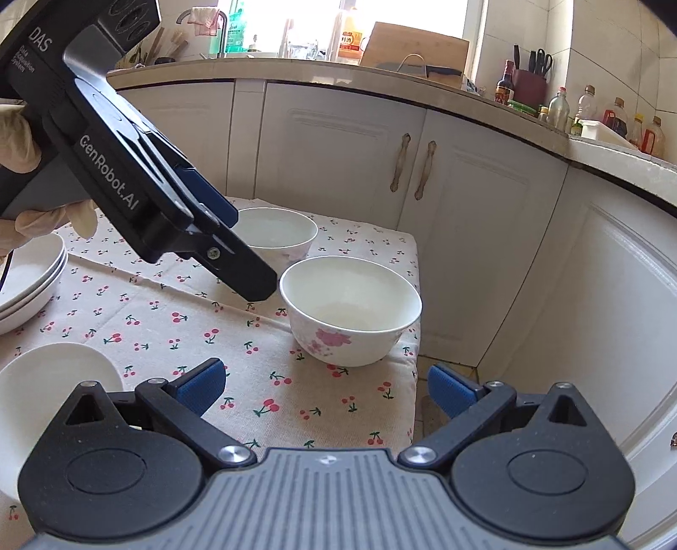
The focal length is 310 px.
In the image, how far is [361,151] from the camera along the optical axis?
675 mm

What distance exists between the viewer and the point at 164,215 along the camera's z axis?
78 mm

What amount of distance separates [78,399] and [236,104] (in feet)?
2.619

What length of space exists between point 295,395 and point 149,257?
165 millimetres

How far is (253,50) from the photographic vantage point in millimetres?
1017

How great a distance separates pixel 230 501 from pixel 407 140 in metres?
0.727

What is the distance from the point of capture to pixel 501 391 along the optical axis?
0.271ft

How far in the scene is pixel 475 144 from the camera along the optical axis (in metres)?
0.596

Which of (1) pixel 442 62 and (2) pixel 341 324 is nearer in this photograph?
(2) pixel 341 324

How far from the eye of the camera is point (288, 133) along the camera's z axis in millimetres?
687

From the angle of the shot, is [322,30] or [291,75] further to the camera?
[322,30]

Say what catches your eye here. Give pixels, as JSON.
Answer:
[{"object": "small white dish", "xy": [50, 380]}]

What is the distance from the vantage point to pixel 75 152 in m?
0.066

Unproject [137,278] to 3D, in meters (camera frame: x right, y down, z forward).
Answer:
(-0.206, -0.013, 0.296)

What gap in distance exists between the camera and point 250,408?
203 millimetres

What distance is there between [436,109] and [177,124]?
0.677 metres

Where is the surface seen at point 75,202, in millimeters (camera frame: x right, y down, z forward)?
(-131, -46, 121)

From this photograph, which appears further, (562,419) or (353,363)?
(353,363)
